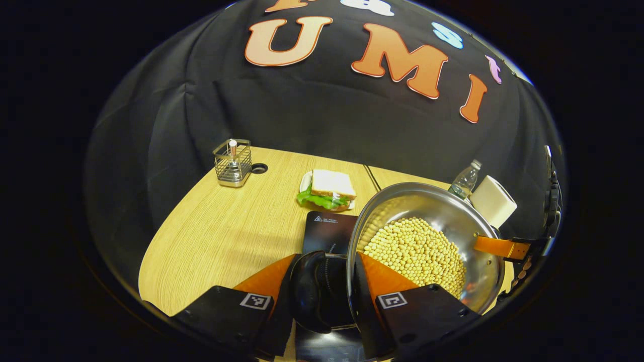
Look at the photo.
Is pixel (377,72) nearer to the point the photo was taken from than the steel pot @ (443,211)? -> nope
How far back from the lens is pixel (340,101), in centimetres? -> 47.6
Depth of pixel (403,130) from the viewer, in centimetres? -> 55.0
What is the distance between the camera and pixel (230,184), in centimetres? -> 43.0
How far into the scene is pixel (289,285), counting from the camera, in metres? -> 0.086
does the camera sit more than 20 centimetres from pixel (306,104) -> yep
